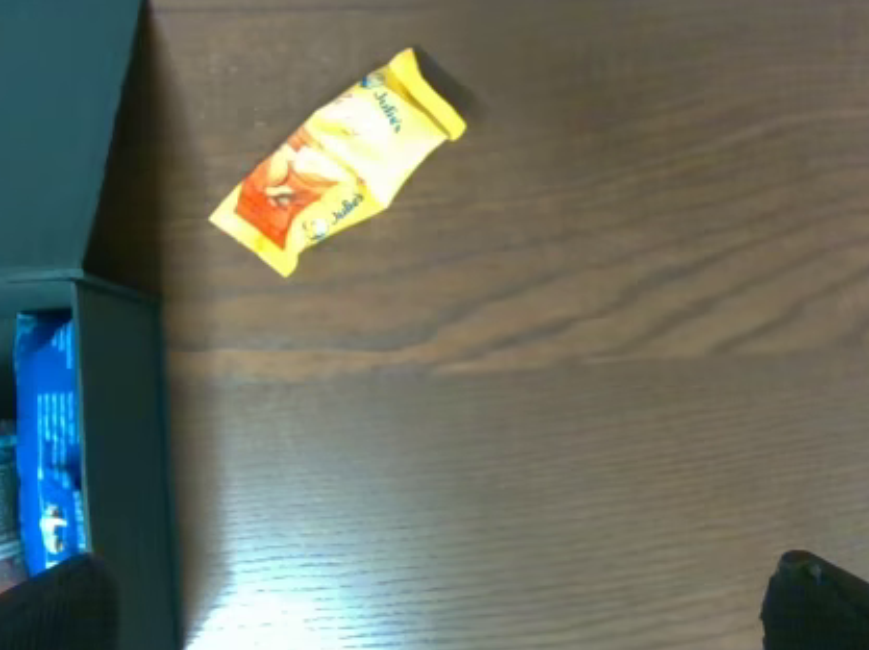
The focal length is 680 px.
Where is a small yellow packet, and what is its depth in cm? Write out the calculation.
Location: (328, 180)
Edge pixels: (252, 249), (430, 88)
Span in the image = sqrt((430 - 252)^2 + (249 - 88)^2) = 240 px
Physical span ≈ 11.5 cm
Depth = focal length * physical span / span in the image = 680 * 11.5 / 240 = 32.6 cm
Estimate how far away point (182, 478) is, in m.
0.34
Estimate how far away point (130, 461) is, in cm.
30.0
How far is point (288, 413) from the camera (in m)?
0.34
